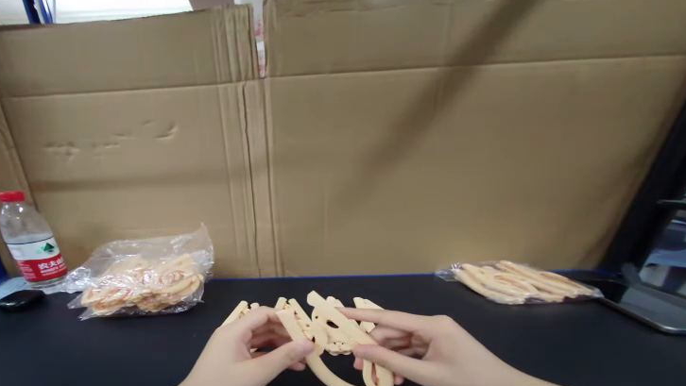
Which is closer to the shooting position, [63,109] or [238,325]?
[238,325]

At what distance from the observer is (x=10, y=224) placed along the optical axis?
13.87 inches

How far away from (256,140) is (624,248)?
0.701 metres

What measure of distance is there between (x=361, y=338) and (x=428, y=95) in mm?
452

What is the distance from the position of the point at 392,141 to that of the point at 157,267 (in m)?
0.459

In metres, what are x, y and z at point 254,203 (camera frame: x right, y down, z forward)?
(-0.152, 0.022, 0.508)

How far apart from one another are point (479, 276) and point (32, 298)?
744mm

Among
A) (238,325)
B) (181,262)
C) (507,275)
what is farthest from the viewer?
(507,275)

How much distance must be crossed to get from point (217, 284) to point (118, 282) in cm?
18.0

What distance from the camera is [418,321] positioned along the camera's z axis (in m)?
0.233

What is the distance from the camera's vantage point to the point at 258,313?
0.226m

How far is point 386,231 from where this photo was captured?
1.826 ft

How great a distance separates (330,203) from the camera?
52.3 cm

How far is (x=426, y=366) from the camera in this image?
0.211 m

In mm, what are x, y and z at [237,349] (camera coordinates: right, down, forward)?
(-76, 156, 190)

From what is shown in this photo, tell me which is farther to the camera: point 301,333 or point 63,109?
point 63,109

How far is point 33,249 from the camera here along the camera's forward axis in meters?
0.359

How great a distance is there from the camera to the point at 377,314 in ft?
0.783

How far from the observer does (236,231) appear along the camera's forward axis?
51.1 centimetres

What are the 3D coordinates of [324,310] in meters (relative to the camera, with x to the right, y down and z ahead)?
(-0.014, 0.134, 0.245)

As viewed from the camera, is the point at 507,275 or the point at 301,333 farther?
the point at 507,275

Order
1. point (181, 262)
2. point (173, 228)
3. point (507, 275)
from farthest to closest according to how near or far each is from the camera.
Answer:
point (507, 275) > point (173, 228) > point (181, 262)

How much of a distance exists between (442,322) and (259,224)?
0.361 m
